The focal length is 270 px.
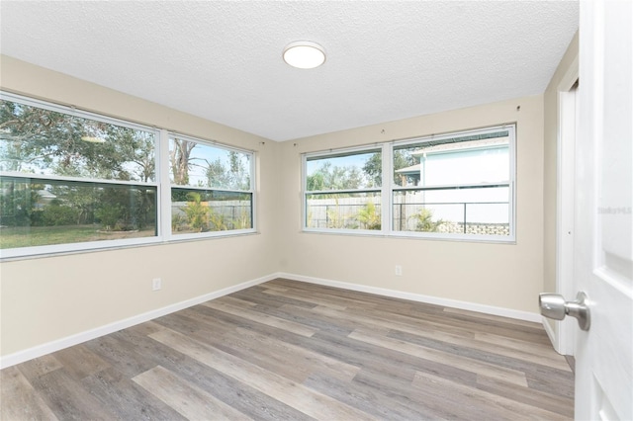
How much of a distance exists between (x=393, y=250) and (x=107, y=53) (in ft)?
11.6

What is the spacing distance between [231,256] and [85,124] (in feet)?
7.28

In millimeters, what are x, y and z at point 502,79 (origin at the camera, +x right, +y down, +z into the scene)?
(1711, -1203, 2455)

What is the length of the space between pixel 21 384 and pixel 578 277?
309 centimetres

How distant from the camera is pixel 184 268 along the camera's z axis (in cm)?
327

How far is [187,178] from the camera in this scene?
3.43 meters

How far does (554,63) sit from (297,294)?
360 centimetres

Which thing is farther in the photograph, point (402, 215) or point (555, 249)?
point (402, 215)

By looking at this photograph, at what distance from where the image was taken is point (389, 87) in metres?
2.62

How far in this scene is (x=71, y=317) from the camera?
2379mm

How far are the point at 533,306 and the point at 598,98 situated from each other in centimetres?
318

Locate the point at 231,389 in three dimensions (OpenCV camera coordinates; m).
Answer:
(-0.57, 1.21, 1.80)

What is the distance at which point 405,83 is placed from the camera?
2537 millimetres

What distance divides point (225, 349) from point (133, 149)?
229 cm

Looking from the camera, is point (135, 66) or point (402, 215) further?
point (402, 215)

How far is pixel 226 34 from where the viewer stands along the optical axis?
1827 millimetres

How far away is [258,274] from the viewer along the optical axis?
4324 millimetres

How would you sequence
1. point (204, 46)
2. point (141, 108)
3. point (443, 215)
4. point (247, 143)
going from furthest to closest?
point (247, 143) > point (443, 215) > point (141, 108) > point (204, 46)

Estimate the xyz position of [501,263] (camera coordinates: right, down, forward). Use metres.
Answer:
(2.06, 0.59, 2.98)

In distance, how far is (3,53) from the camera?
6.75 ft

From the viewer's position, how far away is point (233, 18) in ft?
5.54

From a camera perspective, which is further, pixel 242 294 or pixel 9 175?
pixel 242 294

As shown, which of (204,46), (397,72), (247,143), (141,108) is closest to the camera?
(204,46)
